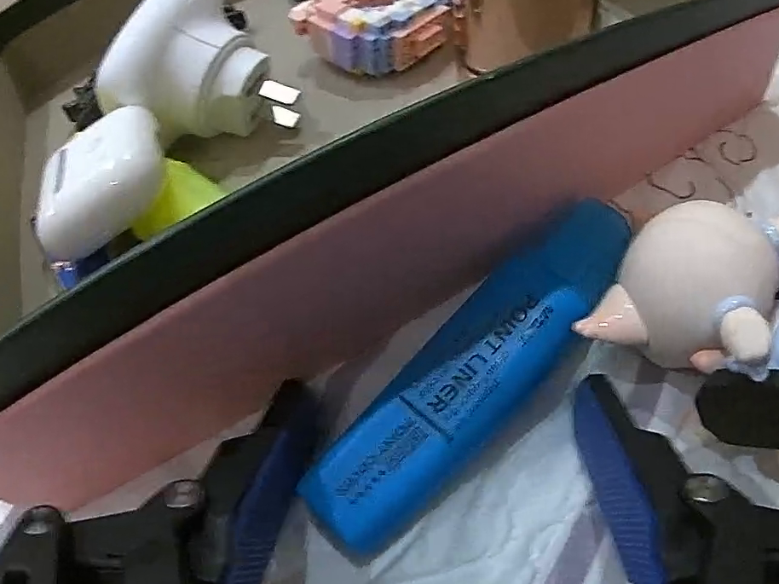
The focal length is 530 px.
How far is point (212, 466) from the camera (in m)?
0.09
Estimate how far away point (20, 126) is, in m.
0.19
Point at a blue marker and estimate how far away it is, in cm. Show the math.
Pixel: (471, 367)
Edge pixels: (432, 336), (514, 414)
Size in the image = √((514 - 432)² + (414 - 336)²) = 113 px
Physical size ≈ 2.5 cm
Depth = focal length × physical size / size in the image = 530 × 2.5 / 113 = 11.7 cm
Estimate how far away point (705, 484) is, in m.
0.07
